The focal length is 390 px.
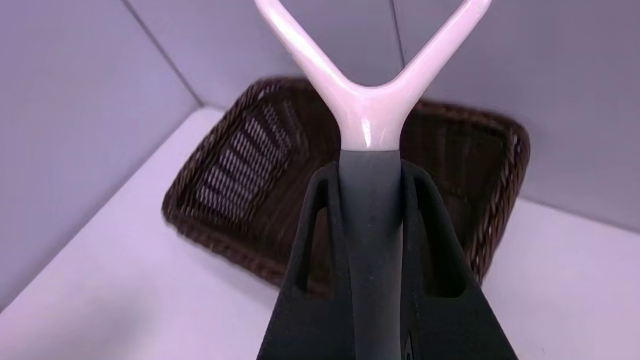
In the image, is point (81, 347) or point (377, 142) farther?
point (81, 347)

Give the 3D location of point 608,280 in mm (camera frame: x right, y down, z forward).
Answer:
(235, 81, 299)

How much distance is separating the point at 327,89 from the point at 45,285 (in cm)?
56.6

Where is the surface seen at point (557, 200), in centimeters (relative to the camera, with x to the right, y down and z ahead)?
(21.4, 1.8, 33.8)

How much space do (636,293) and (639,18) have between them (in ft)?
0.690

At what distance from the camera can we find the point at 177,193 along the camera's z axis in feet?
1.239

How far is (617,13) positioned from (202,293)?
42.1 centimetres

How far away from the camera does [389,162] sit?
4.12 inches

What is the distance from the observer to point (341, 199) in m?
0.109

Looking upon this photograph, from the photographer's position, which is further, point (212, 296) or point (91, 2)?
point (91, 2)

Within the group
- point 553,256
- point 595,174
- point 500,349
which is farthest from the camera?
point 553,256

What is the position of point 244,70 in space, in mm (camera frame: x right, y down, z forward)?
(-93, -135, 483)

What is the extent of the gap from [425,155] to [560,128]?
0.119 meters

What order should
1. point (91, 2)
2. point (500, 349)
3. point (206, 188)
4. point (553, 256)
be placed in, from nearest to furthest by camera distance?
1. point (500, 349)
2. point (553, 256)
3. point (206, 188)
4. point (91, 2)

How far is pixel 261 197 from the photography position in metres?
0.454

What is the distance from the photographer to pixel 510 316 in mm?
307

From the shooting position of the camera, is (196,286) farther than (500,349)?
Yes

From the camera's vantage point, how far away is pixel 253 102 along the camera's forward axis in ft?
1.421

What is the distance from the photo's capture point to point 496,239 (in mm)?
247

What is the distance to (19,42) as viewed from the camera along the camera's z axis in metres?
0.453

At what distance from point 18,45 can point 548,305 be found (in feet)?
2.001

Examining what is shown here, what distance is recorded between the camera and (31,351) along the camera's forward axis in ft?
1.465

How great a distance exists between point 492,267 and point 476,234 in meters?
0.107
